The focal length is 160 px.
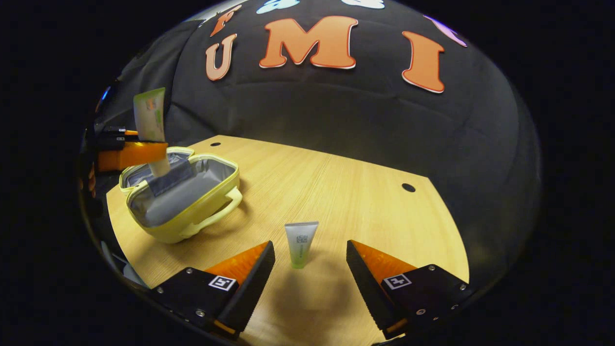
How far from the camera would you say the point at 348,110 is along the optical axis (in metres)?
0.507

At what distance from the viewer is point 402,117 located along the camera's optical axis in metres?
0.442

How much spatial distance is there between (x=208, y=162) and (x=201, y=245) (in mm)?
289

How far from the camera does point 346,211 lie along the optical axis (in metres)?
0.353

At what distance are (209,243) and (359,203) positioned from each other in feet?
1.186

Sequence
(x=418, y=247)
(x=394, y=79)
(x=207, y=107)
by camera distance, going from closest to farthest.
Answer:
(x=418, y=247) < (x=394, y=79) < (x=207, y=107)

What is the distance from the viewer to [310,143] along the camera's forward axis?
64.7 centimetres

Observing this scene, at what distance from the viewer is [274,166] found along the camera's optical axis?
51.8 centimetres

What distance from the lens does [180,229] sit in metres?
0.191

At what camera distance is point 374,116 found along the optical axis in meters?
0.486

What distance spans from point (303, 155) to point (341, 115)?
0.745ft

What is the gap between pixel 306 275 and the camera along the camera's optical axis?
0.202 metres

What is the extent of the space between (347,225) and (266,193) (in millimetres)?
216

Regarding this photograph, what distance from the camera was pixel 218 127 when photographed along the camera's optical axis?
76.9 cm

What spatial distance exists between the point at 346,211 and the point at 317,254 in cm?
14.6

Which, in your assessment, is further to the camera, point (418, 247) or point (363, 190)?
point (363, 190)

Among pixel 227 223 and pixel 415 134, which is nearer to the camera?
pixel 227 223

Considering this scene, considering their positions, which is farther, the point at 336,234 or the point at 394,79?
the point at 394,79

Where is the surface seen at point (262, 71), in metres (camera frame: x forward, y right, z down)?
(0.502, -0.184, -0.479)

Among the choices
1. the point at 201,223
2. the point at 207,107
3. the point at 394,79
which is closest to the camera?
the point at 201,223

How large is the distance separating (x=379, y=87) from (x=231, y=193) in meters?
0.559

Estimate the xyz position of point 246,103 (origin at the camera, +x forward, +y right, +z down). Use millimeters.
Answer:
(620, -281, -364)

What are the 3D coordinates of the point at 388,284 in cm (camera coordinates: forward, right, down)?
(5.9, 4.7, 7.2)
